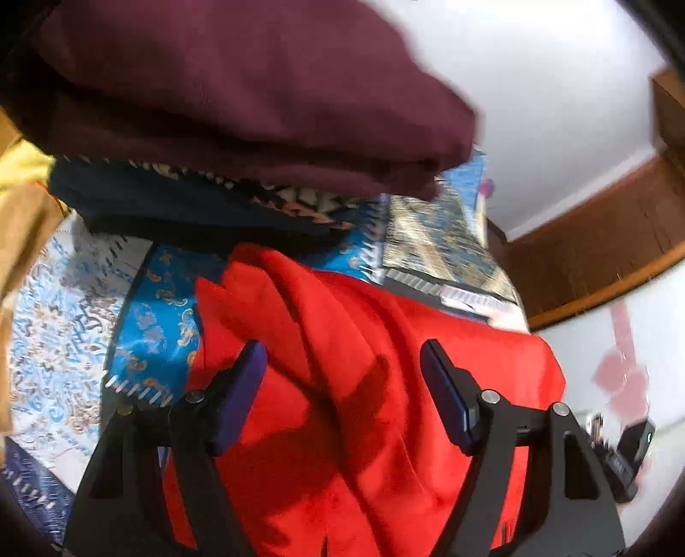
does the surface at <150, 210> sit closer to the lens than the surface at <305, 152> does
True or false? False.
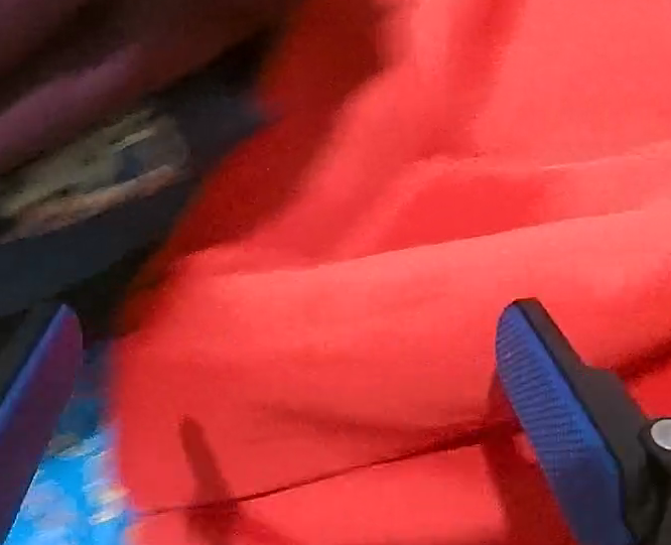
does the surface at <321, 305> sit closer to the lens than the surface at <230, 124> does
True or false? True.
